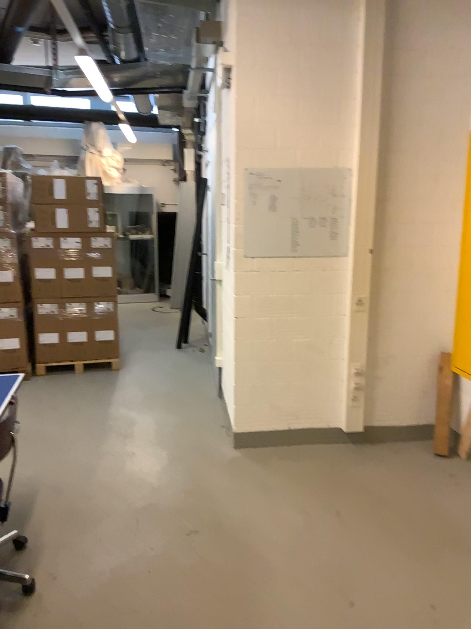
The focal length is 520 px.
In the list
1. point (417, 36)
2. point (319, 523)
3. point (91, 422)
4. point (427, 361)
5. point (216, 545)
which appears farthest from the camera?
point (91, 422)

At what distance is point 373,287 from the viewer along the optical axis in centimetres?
342

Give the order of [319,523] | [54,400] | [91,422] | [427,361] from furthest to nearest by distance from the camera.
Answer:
[54,400], [91,422], [427,361], [319,523]

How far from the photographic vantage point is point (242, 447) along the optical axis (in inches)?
137

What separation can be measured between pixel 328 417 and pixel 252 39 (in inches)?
95.6

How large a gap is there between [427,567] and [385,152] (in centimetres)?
233

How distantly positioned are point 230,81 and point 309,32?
54 centimetres

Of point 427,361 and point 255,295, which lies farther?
point 427,361

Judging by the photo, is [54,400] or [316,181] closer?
[316,181]

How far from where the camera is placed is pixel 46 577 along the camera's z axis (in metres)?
2.26

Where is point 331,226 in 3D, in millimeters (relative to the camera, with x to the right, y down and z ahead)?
(611, -515, 3303)

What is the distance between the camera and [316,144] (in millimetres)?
3199

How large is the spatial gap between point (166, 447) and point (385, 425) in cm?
151

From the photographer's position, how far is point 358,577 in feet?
7.42

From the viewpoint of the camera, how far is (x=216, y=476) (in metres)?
3.13

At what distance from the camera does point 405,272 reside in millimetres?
3426

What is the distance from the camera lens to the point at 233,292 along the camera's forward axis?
131 inches

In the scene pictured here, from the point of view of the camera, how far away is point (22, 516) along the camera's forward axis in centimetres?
271

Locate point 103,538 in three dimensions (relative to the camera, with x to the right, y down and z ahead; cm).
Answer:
(-64, 111, 253)

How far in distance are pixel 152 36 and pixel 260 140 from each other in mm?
2129

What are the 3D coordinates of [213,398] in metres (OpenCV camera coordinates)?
(-0.18, 0.77, 4.46)

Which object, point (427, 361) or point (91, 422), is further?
point (91, 422)

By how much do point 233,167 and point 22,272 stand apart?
8.53 feet
